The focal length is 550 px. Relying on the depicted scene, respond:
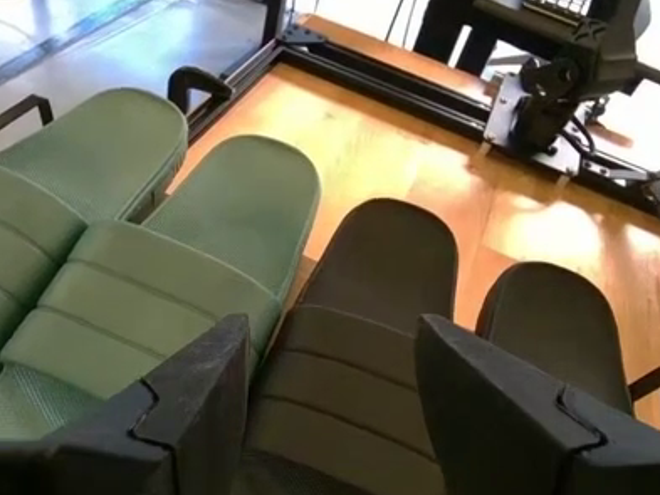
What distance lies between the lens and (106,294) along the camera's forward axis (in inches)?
7.88

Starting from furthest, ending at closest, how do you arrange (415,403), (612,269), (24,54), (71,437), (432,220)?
1. (24,54)
2. (612,269)
3. (432,220)
4. (415,403)
5. (71,437)

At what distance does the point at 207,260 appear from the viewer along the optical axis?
8.82 inches

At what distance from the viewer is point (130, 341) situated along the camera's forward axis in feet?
0.649

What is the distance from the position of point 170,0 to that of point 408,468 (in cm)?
272.9

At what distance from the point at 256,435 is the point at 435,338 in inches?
4.77

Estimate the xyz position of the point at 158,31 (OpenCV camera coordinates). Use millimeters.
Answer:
(-745, -940, 2295)

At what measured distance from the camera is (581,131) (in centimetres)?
76.6

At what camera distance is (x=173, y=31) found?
2.322 metres

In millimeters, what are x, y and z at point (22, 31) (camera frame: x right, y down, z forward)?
(-1237, -873, 2078)

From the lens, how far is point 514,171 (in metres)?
0.715

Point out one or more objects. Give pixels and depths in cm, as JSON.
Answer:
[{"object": "green slides", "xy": [32, 299], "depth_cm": 20.3}]

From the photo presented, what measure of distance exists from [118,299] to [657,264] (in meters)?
0.639

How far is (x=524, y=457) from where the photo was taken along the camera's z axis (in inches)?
2.72

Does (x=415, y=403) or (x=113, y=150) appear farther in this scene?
(x=113, y=150)

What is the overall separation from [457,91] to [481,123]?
0.068 metres

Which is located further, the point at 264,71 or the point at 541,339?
the point at 264,71

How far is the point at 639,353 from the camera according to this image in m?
0.550
